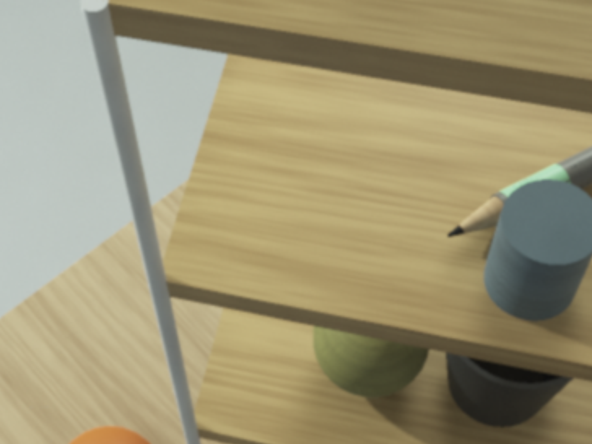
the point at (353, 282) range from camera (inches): 20
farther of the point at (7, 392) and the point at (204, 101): point at (204, 101)
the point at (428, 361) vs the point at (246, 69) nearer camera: point at (246, 69)
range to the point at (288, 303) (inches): 20
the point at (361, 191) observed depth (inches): 21
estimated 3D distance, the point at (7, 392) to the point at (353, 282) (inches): 18
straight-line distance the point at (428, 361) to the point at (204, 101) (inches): 50
